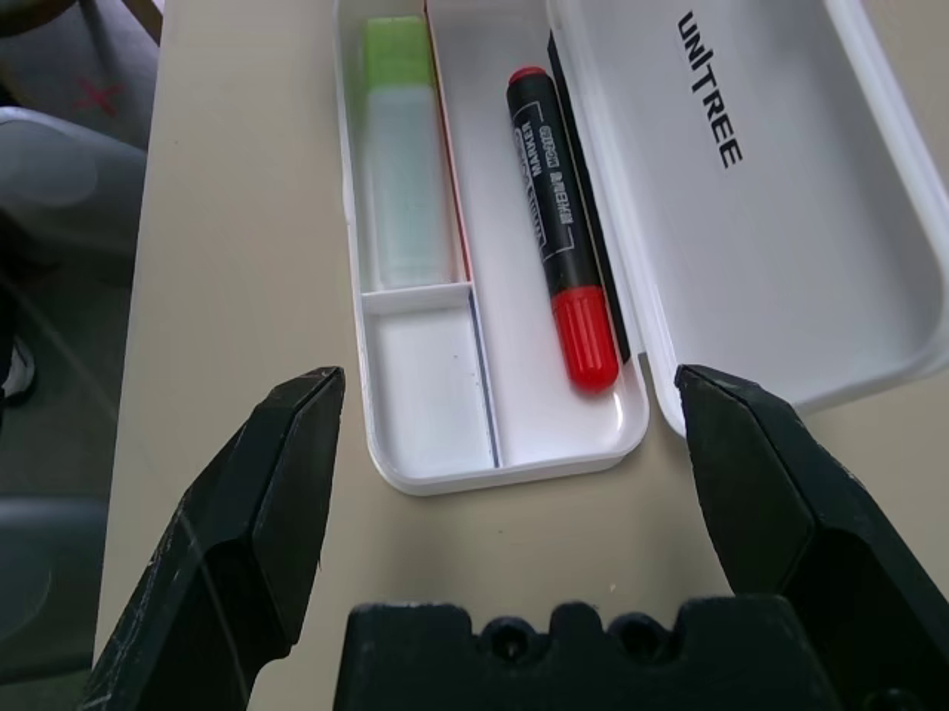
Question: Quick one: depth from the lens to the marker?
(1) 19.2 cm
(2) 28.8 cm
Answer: 1

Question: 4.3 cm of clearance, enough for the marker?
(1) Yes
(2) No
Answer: 1

